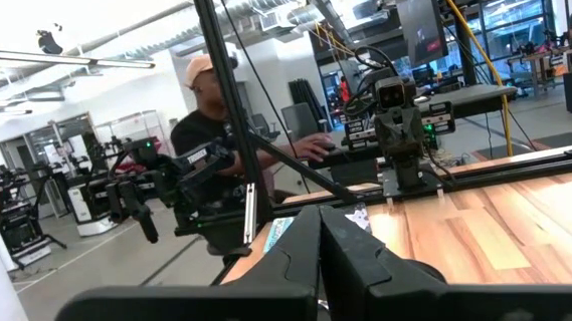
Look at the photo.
Looking at the surface at <7, 5> and the surface at <140, 118>, the one further back is the surface at <140, 118>.
The 3D distance between the surface at <140, 118> and the surface at <543, 252> comes to 560.0 cm.
The estimated depth of the surface at <256, 214> from the camera is 78.8 cm.
The surface at <164, 95> is at a depth of 533.6 cm.
